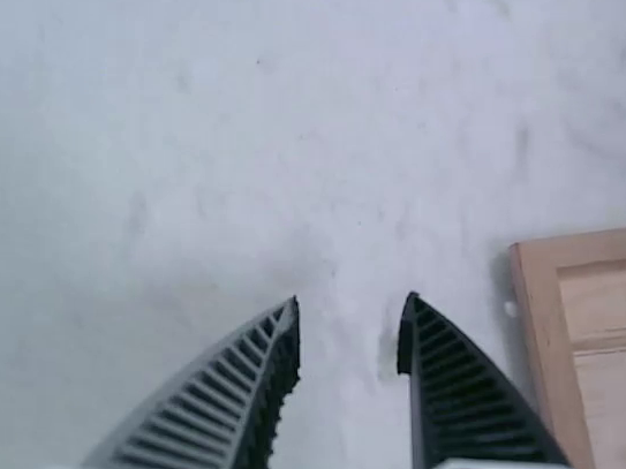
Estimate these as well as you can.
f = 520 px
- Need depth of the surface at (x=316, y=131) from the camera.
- about 6.5 inches
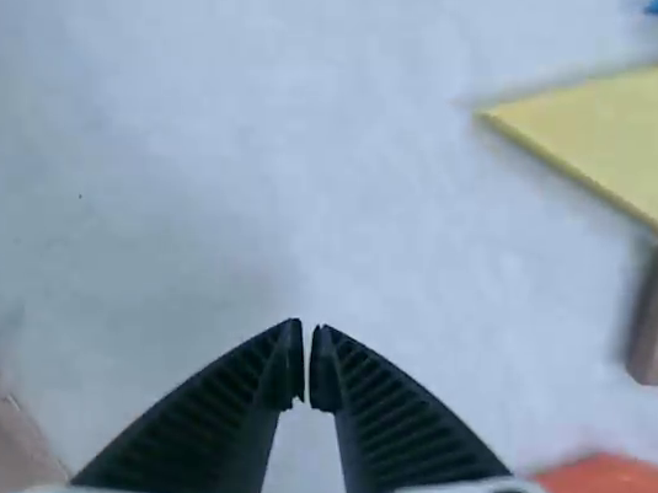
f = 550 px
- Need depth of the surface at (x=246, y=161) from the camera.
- about 5.2 inches
